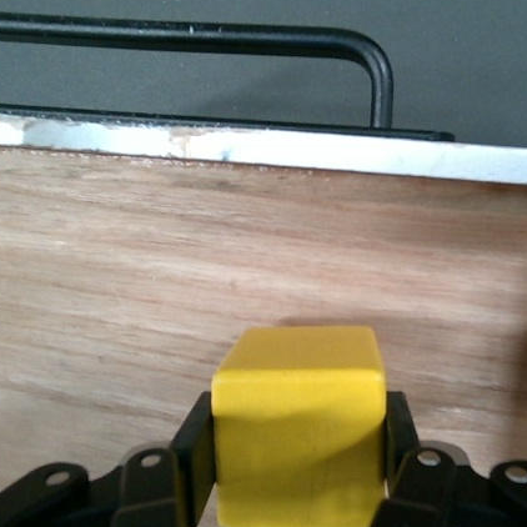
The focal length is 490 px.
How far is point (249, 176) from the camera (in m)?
0.181
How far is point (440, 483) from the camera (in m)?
0.106
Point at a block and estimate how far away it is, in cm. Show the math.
Position in the image: (296, 426)
Edges: (214, 429), (382, 429)
Apparent size = 382 - 214 = 168 px
Real size ~ 4.8 cm
Distance = focal length * real size / apparent size = 490 * 4.8 / 168 = 14.0 cm
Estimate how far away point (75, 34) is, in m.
0.159
